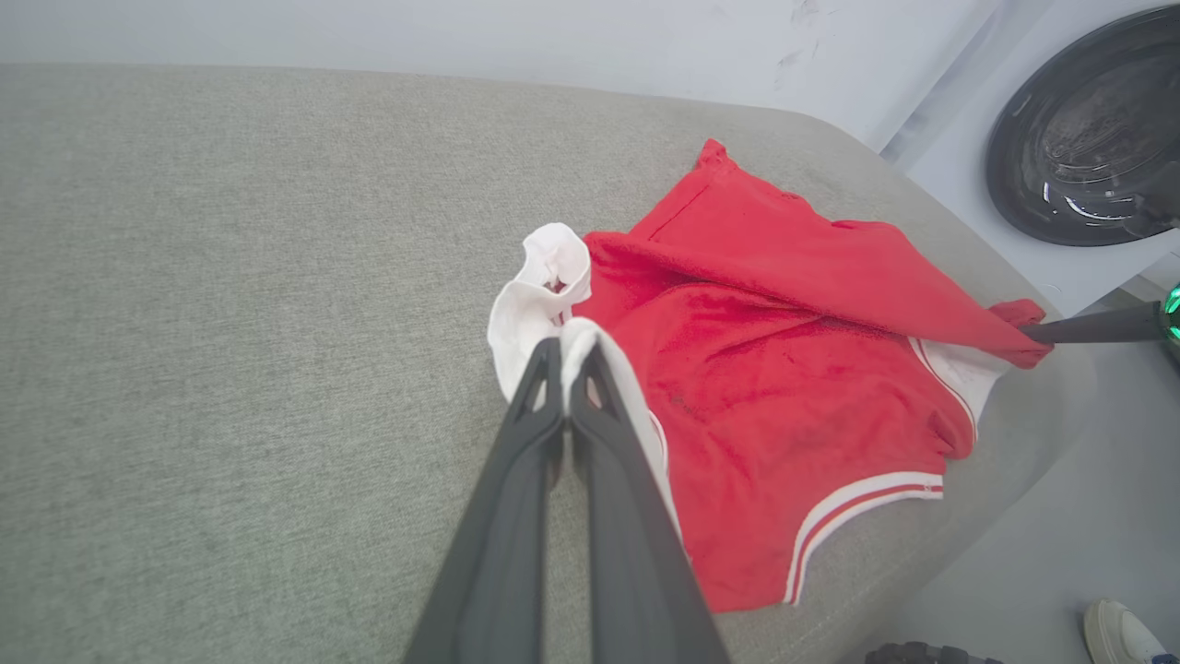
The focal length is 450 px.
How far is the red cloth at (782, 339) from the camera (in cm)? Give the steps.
Real span ≈ 24.5 cm
Opposite edges: (668, 193), (904, 495)
Span in the image = √((904 − 668)² + (495 − 193)²) = 383 px
Depth = focal length × real span / span in the image = 450 × 24.5 / 383 = 28.8 cm
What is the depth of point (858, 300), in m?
0.288
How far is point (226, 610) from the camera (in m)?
0.139
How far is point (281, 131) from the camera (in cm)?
28.8
